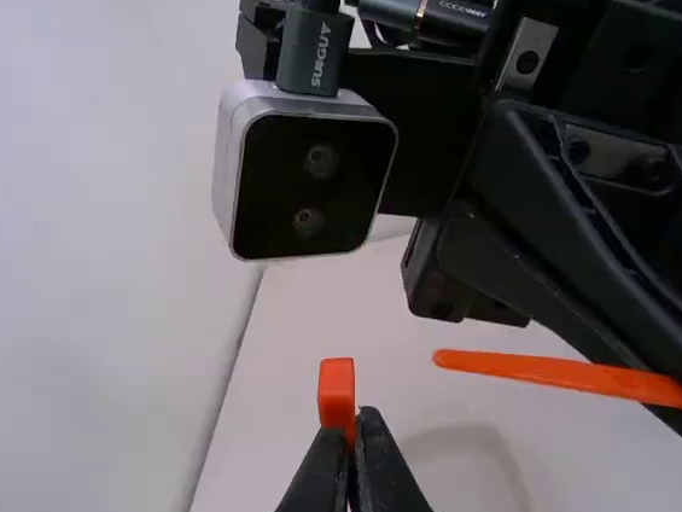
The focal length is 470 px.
the point at (12, 163) camera distance (inches): 18
depth to the point at (462, 208) (inches): 5
further back: the point at (677, 100) or the point at (413, 257): point at (413, 257)
the point at (389, 377) distance from lens (inches): 26
camera-to-point at (439, 424) distance (inches): 22
the point at (518, 192) depth value (inches): 4
est. distance the point at (389, 377) to the point at (439, 424) (inches): 4
